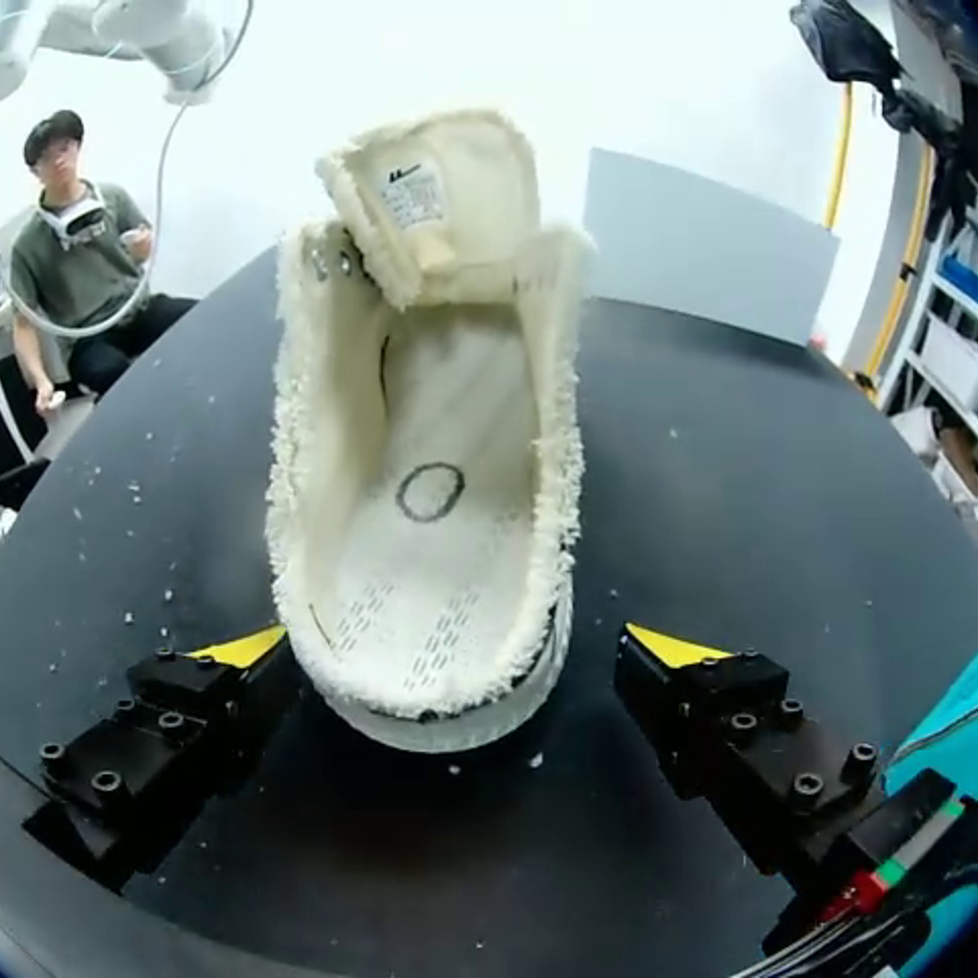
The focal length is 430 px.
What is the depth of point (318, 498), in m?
0.110
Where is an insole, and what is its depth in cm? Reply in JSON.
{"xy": [416, 616], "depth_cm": 11.7}
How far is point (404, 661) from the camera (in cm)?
10.7
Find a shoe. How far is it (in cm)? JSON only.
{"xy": [422, 508], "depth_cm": 14.9}
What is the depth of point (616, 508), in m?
0.168
